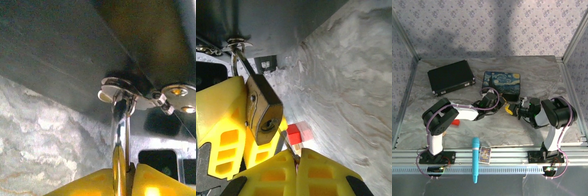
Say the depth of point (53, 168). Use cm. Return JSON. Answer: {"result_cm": 13.5}
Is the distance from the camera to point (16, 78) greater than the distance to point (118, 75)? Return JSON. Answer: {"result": true}
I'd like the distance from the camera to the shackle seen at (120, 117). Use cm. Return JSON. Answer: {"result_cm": 6.8}
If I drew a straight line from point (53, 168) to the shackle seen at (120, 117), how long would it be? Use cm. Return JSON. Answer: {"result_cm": 8.8}
